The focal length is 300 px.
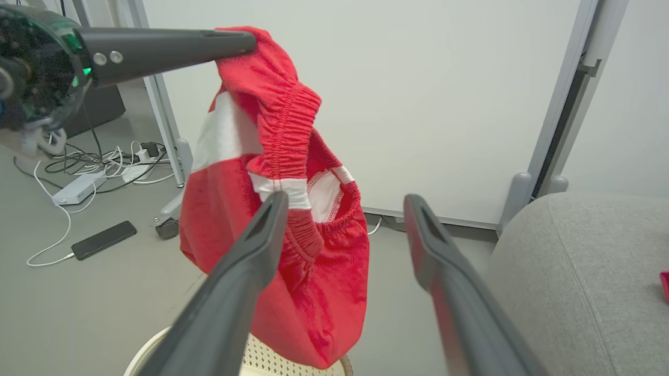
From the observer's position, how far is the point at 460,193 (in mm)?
741

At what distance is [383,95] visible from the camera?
0.668 m

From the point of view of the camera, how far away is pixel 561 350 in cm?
25.6

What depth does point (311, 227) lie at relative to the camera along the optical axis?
0.511 feet

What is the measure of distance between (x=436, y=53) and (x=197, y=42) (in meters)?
0.570

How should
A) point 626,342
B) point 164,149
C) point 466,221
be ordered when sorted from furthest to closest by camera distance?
1. point 164,149
2. point 466,221
3. point 626,342

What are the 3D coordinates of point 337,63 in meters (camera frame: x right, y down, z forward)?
(0.006, -0.282, 0.660)

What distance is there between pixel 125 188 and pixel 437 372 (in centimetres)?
120.6

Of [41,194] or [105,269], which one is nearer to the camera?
[105,269]

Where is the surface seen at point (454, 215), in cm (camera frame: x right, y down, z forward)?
(32.6, 7.6, 78.3)

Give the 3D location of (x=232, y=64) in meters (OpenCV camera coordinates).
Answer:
(-0.052, -0.064, 0.152)

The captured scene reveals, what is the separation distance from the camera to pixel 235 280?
0.072m

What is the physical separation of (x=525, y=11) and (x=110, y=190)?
139.0 cm

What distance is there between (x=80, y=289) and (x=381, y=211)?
793 millimetres

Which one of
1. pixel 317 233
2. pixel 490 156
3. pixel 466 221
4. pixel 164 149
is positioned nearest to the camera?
pixel 317 233

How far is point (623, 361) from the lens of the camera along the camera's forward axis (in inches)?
8.31

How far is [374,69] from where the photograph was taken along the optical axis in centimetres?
64.4

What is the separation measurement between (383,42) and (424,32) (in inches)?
3.34

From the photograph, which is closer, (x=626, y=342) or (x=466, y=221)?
(x=626, y=342)

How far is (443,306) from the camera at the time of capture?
71 millimetres

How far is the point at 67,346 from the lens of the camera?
0.602m

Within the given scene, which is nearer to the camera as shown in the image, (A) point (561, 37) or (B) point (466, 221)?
(A) point (561, 37)

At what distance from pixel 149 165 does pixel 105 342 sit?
0.826 meters
